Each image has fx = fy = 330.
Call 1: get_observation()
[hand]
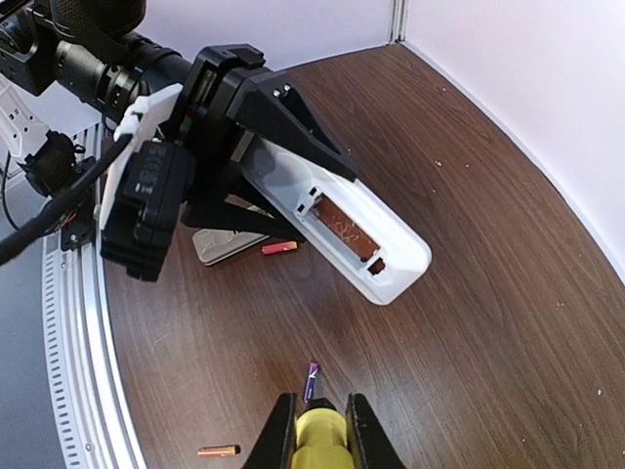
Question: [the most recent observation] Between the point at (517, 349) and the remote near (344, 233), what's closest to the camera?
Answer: Between the point at (517, 349) and the remote near (344, 233), the one closer to the camera is the remote near (344, 233).

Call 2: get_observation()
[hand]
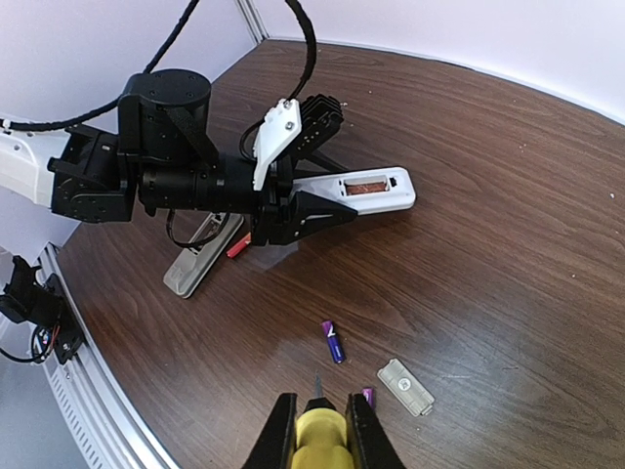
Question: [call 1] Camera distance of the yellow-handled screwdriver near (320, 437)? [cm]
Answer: The camera is separated from the yellow-handled screwdriver near (320, 437) by 7 centimeters.

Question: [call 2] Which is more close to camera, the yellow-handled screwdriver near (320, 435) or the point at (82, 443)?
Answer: Of the yellow-handled screwdriver near (320, 435) and the point at (82, 443), the one in front from the camera's view is the yellow-handled screwdriver near (320, 435).

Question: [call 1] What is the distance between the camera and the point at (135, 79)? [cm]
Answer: The depth of the point at (135, 79) is 15 centimeters.

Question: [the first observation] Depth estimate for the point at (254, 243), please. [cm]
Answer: The camera's distance to the point at (254, 243) comes out to 42 centimeters.

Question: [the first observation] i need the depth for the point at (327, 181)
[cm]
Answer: Relative to the camera, the point at (327, 181) sits at a depth of 18 centimeters.

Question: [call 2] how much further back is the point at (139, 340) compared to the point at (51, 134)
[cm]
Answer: The point at (139, 340) is farther from the camera than the point at (51, 134) by 17 centimeters.

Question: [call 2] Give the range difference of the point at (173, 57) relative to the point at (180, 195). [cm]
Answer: Taking the point at (180, 195) as the reference, the point at (173, 57) is farther away by 36 centimeters.

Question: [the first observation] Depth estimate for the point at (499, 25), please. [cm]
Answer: The point at (499, 25) sits 45 centimeters from the camera.

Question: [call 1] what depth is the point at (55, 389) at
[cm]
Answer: The point at (55, 389) is at a depth of 32 centimeters.

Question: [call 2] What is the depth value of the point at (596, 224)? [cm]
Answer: The camera is separated from the point at (596, 224) by 29 centimeters.

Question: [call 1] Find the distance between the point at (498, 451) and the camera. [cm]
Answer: The point at (498, 451) lies at roughly 28 centimeters from the camera.

